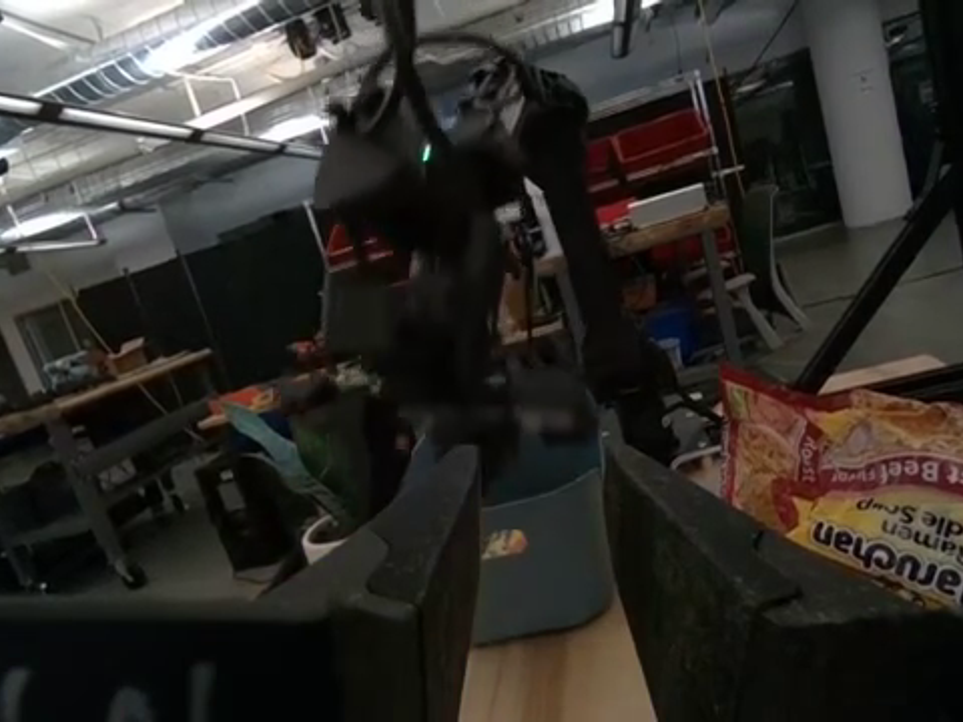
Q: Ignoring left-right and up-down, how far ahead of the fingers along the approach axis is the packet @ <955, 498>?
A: Around 16.2 centimetres.
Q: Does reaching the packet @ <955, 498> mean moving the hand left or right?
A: Right.
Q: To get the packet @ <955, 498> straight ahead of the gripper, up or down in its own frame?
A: Down.
